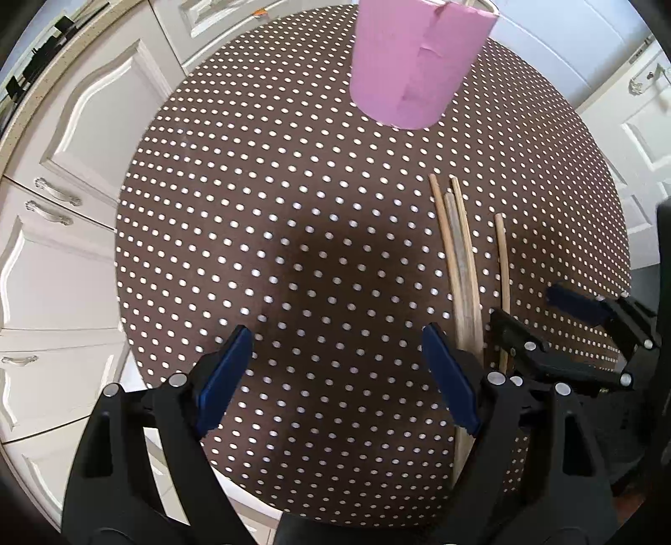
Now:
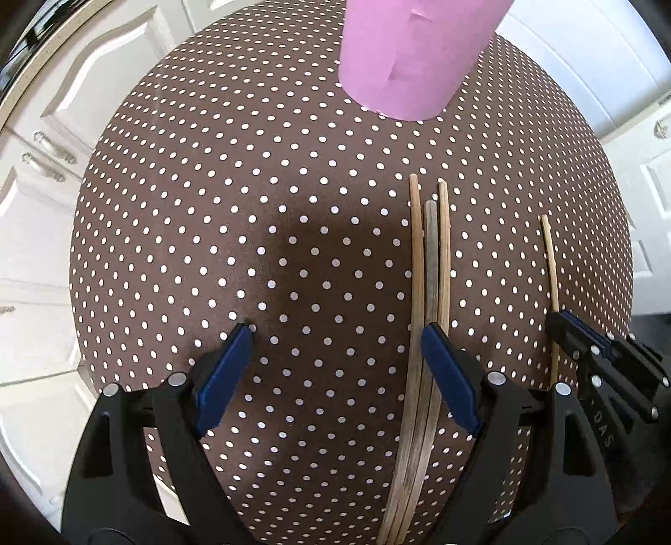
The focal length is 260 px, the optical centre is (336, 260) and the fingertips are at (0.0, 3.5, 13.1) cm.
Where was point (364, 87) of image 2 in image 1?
[379, 106]
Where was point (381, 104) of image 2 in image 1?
[394, 119]
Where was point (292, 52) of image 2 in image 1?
[303, 76]
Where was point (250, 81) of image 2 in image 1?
[265, 106]
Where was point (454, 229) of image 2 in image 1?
[469, 213]
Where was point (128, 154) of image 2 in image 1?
[156, 183]
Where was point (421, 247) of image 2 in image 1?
[448, 232]
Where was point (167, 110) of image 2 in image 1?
[187, 139]
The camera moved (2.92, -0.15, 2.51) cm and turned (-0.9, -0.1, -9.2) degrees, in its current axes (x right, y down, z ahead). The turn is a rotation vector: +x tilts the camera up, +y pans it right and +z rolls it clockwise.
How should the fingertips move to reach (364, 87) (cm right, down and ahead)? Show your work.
Match in image 1: (379, 106)
Lens distortion: too large to triangulate
Depth ≈ 12.1 cm
Right of the camera ≈ 1.5 cm
Down from the camera ≈ -9.6 cm
Offset = (right, down, depth) - fingertips = (1.5, -9.6, 12.1) - (0.0, 3.5, 13.1) = (1.5, -13.1, -1.0) cm
Between the fingers? no
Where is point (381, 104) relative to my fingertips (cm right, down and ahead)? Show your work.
Match in image 1: (394, 119)
Lens distortion: too large to triangulate
Depth ≈ 12.6 cm
Right of the camera ≈ 2.5 cm
Down from the camera ≈ -8.8 cm
Offset = (right, down, depth) - fingertips = (2.5, -8.8, 12.6) - (0.0, 3.5, 13.1) = (2.5, -12.3, -0.5) cm
Between the fingers? no
